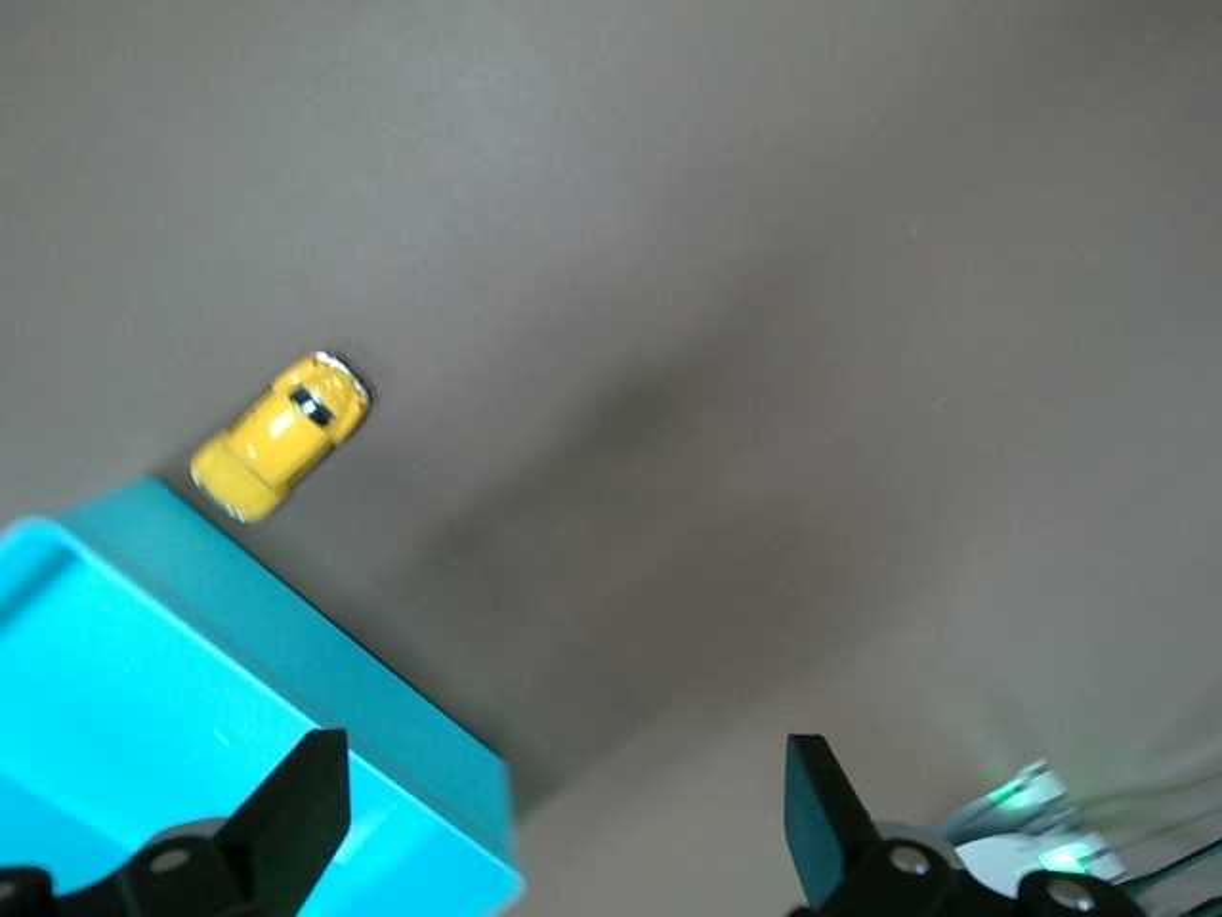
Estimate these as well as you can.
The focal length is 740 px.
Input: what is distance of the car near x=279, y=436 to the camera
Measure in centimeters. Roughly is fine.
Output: That's 40 cm.
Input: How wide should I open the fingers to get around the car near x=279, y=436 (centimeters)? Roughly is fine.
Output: It measures about 5 cm.
